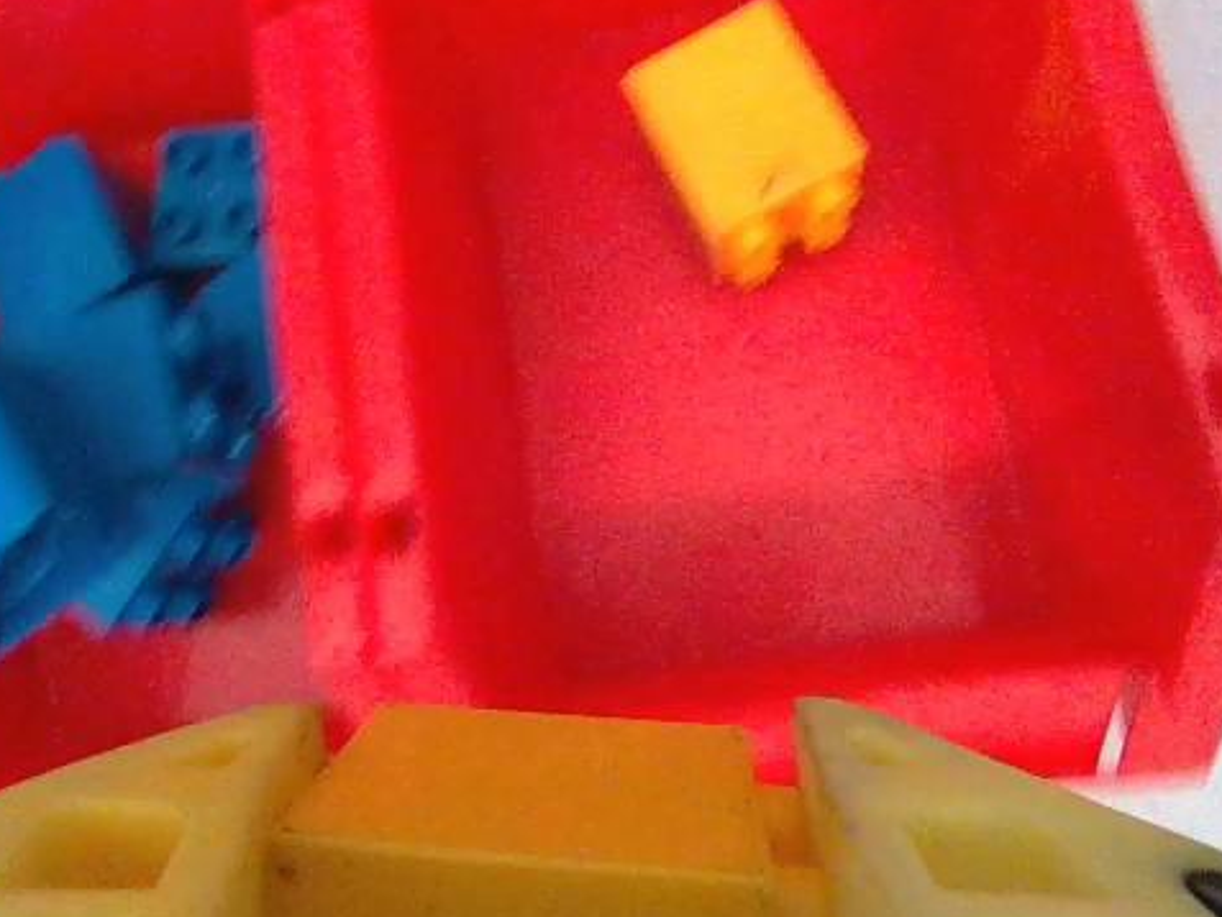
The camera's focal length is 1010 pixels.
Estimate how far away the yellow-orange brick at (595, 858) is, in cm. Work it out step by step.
True size ≈ 3.4 cm
Opposite edges: (280, 858), (774, 858)
Size in pixels = 774 - 280 = 494 px
Distance from the camera = focal length * true size / size in pixels = 1010 * 3.4 / 494 = 7.0 cm
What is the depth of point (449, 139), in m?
0.202
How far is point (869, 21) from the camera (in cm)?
21.9
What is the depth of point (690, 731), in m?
0.085
